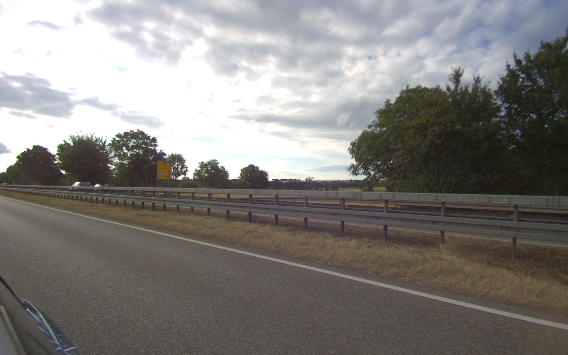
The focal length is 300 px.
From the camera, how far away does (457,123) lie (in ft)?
53.2

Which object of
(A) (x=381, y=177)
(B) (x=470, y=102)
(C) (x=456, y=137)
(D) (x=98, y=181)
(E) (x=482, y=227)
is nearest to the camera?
(E) (x=482, y=227)

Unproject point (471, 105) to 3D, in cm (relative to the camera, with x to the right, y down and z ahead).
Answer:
(1051, -379, 1621)

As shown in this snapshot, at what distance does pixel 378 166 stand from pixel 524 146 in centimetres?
1089

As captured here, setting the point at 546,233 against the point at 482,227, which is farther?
the point at 482,227

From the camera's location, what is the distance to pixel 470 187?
16.9m

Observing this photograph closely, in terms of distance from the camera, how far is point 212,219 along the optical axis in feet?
36.8

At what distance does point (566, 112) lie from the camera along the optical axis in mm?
14577

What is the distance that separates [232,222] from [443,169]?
1341cm

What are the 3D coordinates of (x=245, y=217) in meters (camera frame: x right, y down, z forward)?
(-1.39, 1.64, 12.12)

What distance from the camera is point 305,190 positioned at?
30.5ft

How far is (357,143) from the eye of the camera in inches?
1067

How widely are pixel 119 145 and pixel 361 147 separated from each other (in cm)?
4063

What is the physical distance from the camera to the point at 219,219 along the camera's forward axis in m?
11.3

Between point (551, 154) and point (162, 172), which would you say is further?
point (162, 172)

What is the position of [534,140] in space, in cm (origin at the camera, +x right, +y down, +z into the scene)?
(1299, -182, 1507)

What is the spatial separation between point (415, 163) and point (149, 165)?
37.3 m

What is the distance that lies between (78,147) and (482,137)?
65904mm

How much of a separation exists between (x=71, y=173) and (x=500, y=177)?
7418 centimetres

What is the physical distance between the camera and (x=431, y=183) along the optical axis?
18061 millimetres

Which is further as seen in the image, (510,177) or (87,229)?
(510,177)

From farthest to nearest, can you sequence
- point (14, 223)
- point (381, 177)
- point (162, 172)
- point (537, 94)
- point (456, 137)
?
1. point (162, 172)
2. point (381, 177)
3. point (456, 137)
4. point (537, 94)
5. point (14, 223)

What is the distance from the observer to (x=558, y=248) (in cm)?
625
